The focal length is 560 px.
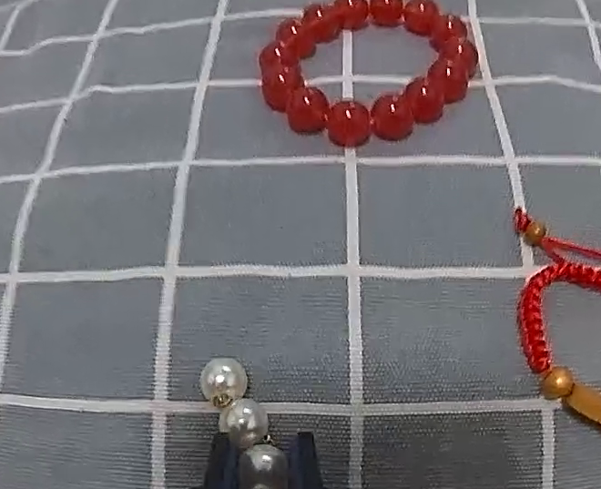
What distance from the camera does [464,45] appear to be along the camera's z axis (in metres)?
0.179

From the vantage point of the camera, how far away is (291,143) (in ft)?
0.554

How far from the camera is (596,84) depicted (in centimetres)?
17.9

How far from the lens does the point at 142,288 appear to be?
5.81 inches

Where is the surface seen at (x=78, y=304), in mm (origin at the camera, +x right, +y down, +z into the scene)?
(-61, 16, 146)

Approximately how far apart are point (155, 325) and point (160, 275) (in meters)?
0.014

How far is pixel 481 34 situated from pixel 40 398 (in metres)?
0.191

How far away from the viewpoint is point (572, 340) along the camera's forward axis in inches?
5.36

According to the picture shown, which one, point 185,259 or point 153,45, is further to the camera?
point 153,45

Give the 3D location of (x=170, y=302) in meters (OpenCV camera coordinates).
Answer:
(-0.034, 0.015, 0.145)

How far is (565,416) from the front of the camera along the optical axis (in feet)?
0.416

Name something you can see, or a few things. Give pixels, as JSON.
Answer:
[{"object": "pearl bracelet", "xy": [244, 418]}]

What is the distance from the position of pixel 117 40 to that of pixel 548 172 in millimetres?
162

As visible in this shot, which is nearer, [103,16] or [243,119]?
[243,119]

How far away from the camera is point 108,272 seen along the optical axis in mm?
150

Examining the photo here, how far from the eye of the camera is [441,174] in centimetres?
16.1

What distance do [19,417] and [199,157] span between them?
0.092 metres

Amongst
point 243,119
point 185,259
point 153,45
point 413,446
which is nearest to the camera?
point 413,446
